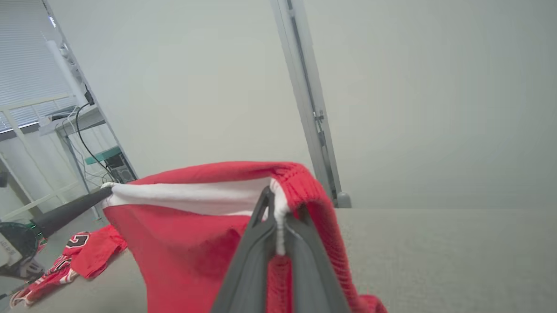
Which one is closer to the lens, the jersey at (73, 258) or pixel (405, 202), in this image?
The jersey at (73, 258).
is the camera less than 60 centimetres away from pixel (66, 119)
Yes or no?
No.
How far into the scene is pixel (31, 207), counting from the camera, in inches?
64.6 inches.
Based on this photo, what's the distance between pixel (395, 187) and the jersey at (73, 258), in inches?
30.3 inches.
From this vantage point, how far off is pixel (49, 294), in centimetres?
40.8 centimetres.
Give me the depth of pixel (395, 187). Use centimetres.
61.5 centimetres.
